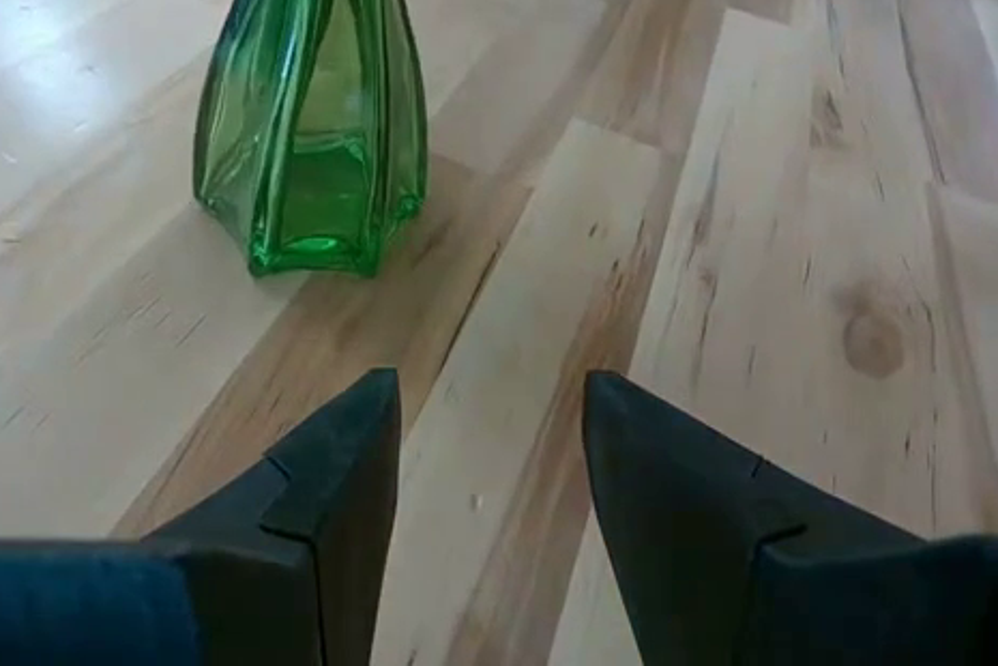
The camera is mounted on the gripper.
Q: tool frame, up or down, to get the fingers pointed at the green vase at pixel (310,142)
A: Up.
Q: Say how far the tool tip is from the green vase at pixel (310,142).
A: About 3.4 inches.
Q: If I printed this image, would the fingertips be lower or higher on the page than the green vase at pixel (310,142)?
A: Lower.
